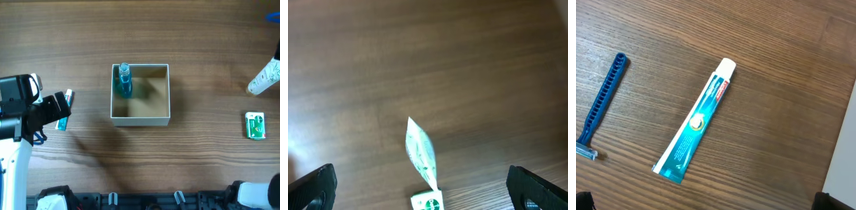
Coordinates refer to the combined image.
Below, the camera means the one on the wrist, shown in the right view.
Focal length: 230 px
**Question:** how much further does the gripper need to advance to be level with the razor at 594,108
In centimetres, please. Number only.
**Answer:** 14.6

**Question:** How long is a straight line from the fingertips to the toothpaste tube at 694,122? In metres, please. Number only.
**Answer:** 0.147

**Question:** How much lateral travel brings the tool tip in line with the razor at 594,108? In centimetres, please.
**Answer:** left: 11.2

